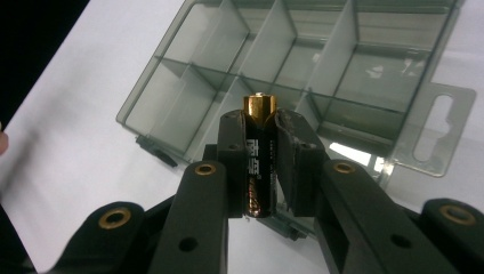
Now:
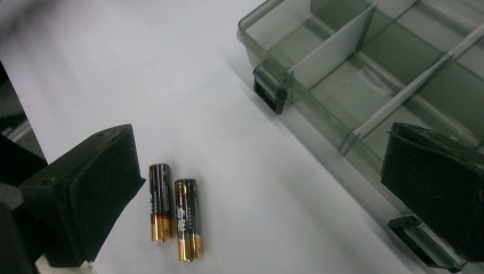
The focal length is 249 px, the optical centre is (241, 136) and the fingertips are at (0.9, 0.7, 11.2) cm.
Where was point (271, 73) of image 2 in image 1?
[144, 143]
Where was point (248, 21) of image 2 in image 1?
[123, 115]
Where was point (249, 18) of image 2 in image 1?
[123, 114]
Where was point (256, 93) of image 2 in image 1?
[156, 158]
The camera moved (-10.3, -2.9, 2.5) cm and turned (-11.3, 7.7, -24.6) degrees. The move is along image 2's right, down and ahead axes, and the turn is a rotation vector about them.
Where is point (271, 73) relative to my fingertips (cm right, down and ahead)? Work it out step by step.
In image 1: (144, 143)
Lens distortion: small
Corrected for the turn = (144, 143) rotated by (11.3, -7.7, 24.6) degrees = (118, 41)
Shift in x = 118 - 271 = -153 px
Pixels from centre = 118 - 241 = -123 px
Depth = (focal length * move right - pixels from centre * move ahead) / shift = (249 * (-10.3) - (-123) * 2.5) / (-153) = (-2564.7 - (-307.5)) / (-153) = -2257.2 / (-153) = 14.8 cm
Right of the camera = (x - centre x) * depth / focal length = (271 - 241) * 14.8 / 249 = 1.8 cm
Down from the camera = (y - centre y) * depth / focal length = (73 - 136) * 14.8 / 249 = -3.7 cm
From the fingertips = (right, down, depth) - fingertips = (1.8, -3.7, 14.8) - (0.9, 0.7, 11.2) = (0.9, -4.4, 3.6) cm
Is that point where the fingertips would close? no
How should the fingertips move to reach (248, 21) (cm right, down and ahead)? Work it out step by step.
In image 1: (123, 115)
Lens distortion: small
Corrected for the turn = (123, 115) rotated by (11.3, -7.7, 24.6) degrees = (105, -1)
Shift in x = 105 - 248 = -143 px
Pixels from centre = 105 - 241 = -136 px
Depth = (focal length * move right - pixels from centre * move ahead) / shift = (249 * (-10.3) - (-136) * 2.5) / (-143) = (-2564.7 - (-340)) / (-143) = -2224.7 / (-143) = 15.6 cm
Right of the camera = (x - centre x) * depth / focal length = (248 - 241) * 15.6 / 249 = 0.4 cm
Down from the camera = (y - centre y) * depth / focal length = (21 - 136) * 15.6 / 249 = -7.2 cm
From the fingertips = (right, down, depth) - fingertips = (0.4, -7.2, 15.6) - (0.9, 0.7, 11.2) = (-0.5, -7.9, 4.4) cm
Is that point where the fingertips would close? no
